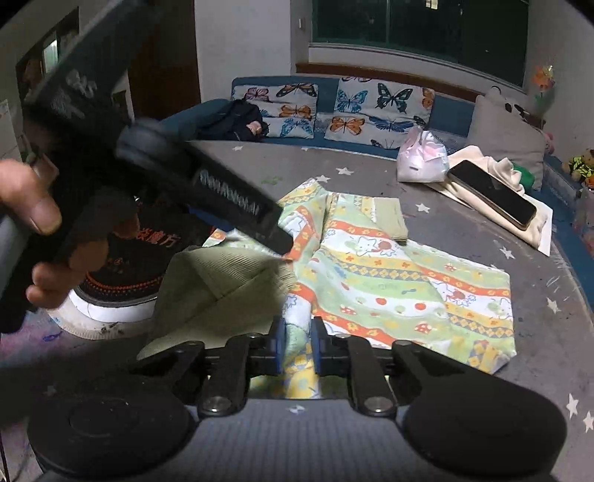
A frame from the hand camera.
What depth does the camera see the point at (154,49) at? ~1.82 metres
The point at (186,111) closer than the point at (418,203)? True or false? false
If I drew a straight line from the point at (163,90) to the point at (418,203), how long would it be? ~2.70 metres
